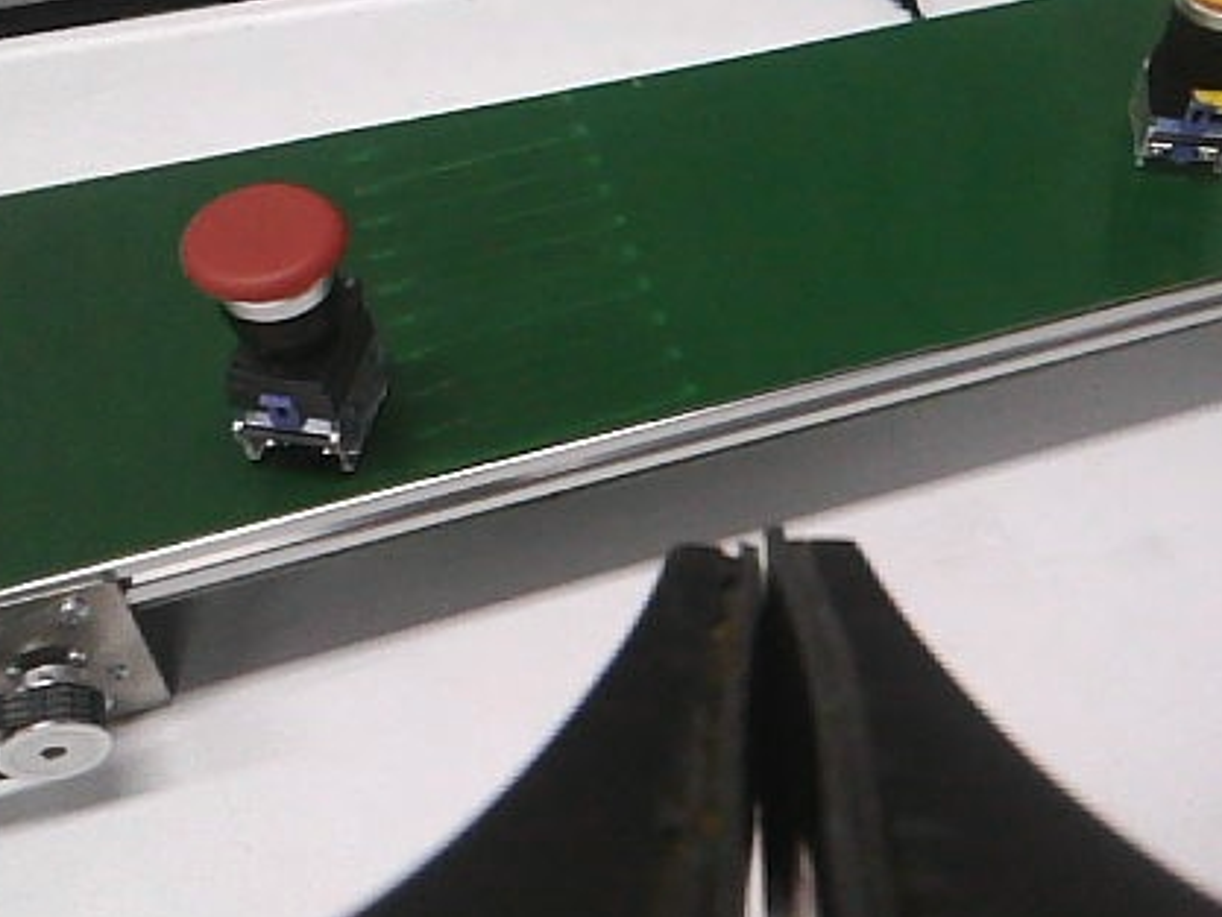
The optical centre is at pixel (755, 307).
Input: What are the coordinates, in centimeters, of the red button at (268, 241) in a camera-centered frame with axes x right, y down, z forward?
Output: (-11.6, -1.6, 34.4)
